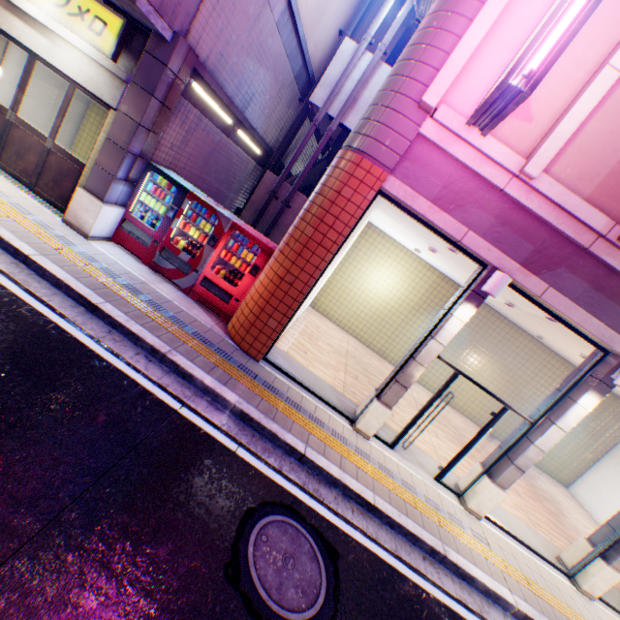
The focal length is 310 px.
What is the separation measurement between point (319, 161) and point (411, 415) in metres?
12.7

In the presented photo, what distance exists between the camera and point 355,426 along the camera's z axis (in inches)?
259

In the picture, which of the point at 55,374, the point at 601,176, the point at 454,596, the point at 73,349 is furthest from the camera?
the point at 601,176

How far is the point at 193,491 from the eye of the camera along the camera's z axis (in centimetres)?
356

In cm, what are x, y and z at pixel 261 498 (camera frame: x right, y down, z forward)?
(-64, 245, 403)

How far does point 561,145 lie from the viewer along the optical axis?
488 centimetres

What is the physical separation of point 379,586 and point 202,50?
9.80m

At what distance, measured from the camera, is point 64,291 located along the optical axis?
5062mm

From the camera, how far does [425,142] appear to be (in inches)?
215

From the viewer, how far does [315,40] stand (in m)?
10.0

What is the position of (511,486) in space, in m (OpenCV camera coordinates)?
(6.19, 5.44, 9.54)

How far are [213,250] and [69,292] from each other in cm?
279

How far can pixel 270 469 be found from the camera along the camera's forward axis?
4555 millimetres

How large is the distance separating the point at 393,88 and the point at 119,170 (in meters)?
5.55

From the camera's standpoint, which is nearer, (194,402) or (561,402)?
(194,402)

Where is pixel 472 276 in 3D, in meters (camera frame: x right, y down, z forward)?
(3.15, -0.65, 6.02)

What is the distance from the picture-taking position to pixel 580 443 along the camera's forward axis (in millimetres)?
13281

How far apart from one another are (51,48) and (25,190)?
286cm

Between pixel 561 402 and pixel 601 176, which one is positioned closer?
pixel 601 176

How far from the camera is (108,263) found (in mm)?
6332

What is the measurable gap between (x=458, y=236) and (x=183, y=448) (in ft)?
18.3

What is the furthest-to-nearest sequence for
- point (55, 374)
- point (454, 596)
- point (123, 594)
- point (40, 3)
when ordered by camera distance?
point (40, 3) → point (454, 596) → point (55, 374) → point (123, 594)
